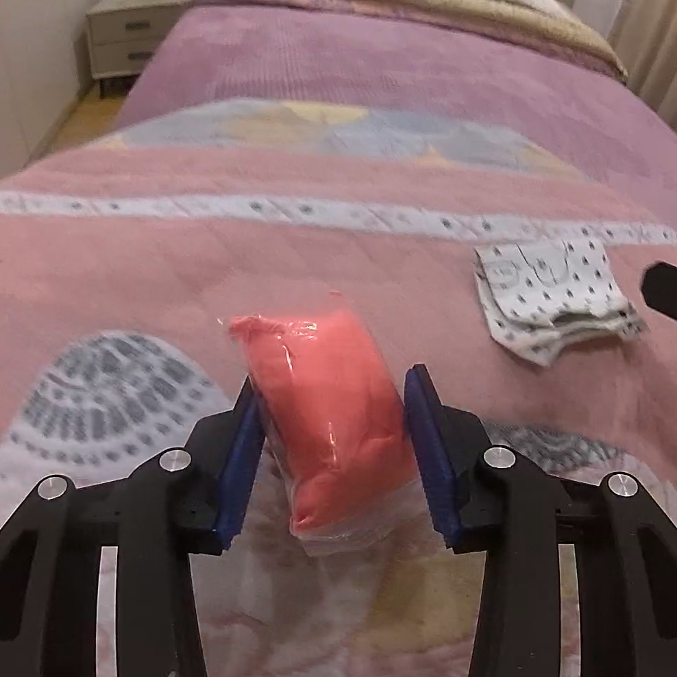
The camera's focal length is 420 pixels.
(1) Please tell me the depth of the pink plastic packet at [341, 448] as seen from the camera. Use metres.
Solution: 0.095 metres
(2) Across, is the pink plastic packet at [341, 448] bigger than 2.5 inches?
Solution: no
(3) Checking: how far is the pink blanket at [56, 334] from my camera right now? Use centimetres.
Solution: 13.4 centimetres
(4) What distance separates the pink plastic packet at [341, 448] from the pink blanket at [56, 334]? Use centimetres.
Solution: 11.7 centimetres
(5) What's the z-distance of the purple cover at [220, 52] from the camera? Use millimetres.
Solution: 800 millimetres
